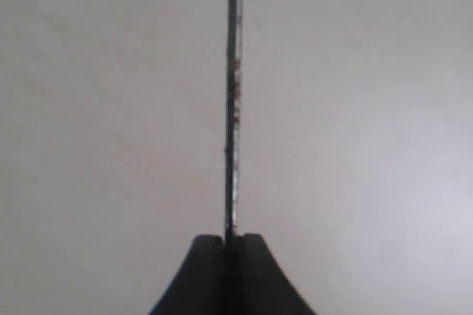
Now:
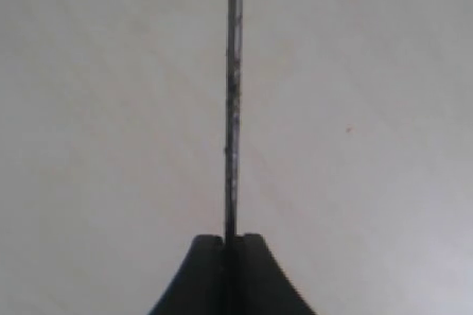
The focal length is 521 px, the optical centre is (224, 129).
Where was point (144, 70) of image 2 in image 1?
[41, 54]
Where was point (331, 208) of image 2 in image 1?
[270, 126]
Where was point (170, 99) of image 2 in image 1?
[79, 75]
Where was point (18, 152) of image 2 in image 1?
out of view
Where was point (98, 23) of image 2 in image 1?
out of view
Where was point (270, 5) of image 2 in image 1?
out of view
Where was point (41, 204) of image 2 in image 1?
out of view
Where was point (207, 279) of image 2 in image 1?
on the gripper
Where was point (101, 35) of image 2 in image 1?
out of view
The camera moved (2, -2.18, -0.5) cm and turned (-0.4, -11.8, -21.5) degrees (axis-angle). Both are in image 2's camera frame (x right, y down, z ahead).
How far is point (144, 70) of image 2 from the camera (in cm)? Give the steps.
Same point in image 1: (41, 54)
Lens distortion: small
Without the rotation = (41, 54) rotated by (0.4, 11.8, 21.5) degrees = (191, 14)
Disparity in y = 14 - 70 = -56 px
Pixels from centre = 14 - 129 = -115 px
Depth = (focal length * move down - pixels from centre * move ahead) / disparity = (521 * (-2.18) - (-115) * (-0.5)) / (-56) = (-1135.78 - 57.5) / (-56) = -1193.28 / (-56) = 21.3 cm
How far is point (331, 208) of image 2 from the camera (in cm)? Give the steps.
Same point in image 1: (270, 126)
Lens distortion: small
Without the rotation = (270, 126) rotated by (0.4, 11.8, 21.5) degrees = (378, 160)
Disparity in y = 160 - 208 = -48 px
Pixels from centre = 160 - 129 = 31 px
Depth = (focal length * move down - pixels from centre * move ahead) / disparity = (521 * (-2.18) - 31 * (-0.5)) / (-48) = (-1135.78 - (-15.5)) / (-48) = -1120.28 / (-48) = 23.3 cm
